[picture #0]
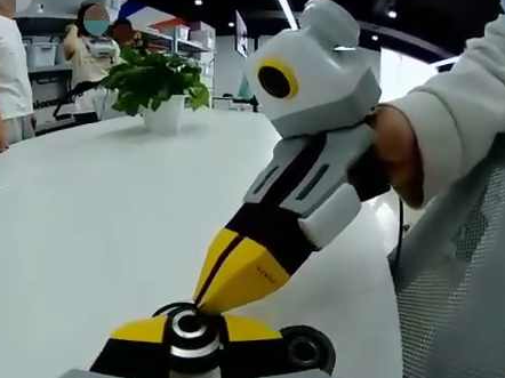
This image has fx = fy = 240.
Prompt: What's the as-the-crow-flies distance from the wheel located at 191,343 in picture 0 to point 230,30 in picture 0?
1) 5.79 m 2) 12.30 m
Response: 1

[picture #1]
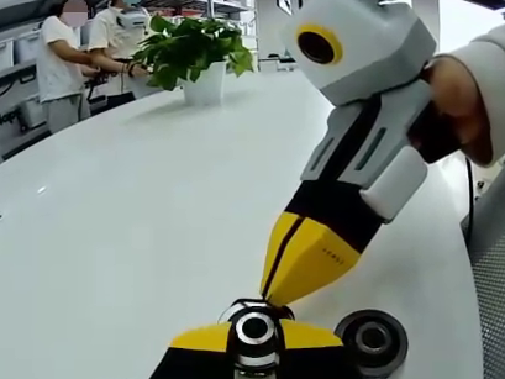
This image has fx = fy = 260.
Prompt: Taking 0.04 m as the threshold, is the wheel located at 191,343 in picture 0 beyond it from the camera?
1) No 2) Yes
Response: 2

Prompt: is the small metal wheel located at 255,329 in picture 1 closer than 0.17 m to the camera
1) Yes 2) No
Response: 1

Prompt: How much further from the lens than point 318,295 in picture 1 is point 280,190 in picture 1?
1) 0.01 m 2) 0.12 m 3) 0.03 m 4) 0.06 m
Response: 2

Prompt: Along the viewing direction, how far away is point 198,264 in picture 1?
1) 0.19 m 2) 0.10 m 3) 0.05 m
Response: 1

